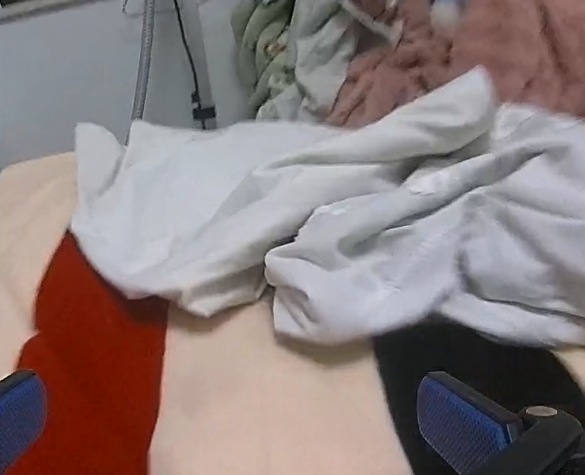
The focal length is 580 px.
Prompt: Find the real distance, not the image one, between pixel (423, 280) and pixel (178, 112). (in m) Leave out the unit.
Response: 1.274

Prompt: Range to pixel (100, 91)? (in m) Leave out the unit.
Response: 1.518

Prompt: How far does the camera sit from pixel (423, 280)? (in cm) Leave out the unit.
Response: 27.1

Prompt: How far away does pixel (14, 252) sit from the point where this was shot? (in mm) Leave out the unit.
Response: 355

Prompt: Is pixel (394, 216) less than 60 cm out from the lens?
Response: yes

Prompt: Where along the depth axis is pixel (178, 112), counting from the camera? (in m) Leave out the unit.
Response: 1.446

